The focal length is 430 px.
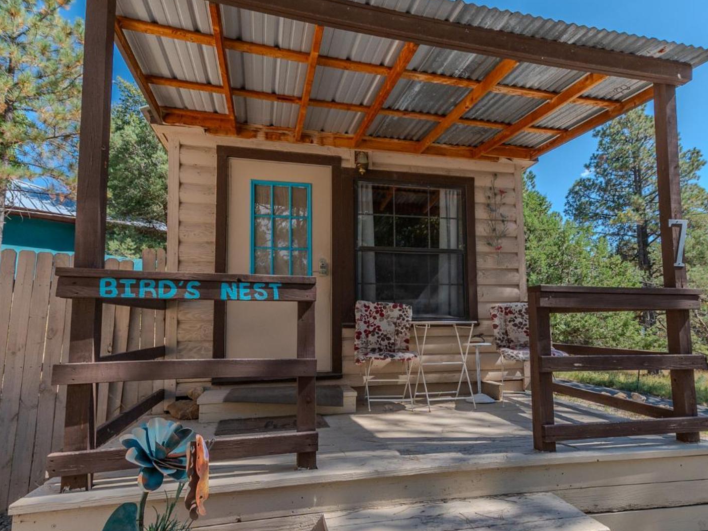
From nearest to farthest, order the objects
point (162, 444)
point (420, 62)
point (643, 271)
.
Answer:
point (162, 444), point (420, 62), point (643, 271)

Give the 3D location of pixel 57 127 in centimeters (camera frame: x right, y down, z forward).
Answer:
(-607, -283, 942)

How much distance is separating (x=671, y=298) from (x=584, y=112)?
1.91m

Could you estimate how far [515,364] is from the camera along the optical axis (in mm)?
4164

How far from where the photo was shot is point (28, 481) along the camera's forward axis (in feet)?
9.37

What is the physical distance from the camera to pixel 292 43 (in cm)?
280

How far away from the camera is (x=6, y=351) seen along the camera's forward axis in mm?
2900

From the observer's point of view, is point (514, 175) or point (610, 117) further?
point (514, 175)

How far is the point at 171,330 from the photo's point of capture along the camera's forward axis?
363cm

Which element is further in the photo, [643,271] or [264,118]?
[643,271]

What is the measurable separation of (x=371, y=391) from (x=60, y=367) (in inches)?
103

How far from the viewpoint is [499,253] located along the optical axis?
14.1 ft

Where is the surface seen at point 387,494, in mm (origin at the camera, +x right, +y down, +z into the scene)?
(159, 1062, 1929)

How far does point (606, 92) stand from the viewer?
3207 mm

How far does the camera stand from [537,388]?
2.21m

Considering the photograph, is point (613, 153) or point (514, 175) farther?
point (613, 153)

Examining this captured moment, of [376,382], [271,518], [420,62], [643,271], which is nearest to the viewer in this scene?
[271,518]

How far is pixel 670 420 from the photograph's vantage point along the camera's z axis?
226 cm

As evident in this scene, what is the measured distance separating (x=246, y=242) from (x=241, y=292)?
192 cm

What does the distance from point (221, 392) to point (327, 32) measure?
2.63 metres

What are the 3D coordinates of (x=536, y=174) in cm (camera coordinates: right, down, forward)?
(742, -363, 1693)

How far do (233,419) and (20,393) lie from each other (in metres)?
1.34

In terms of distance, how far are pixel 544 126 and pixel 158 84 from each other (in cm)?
324
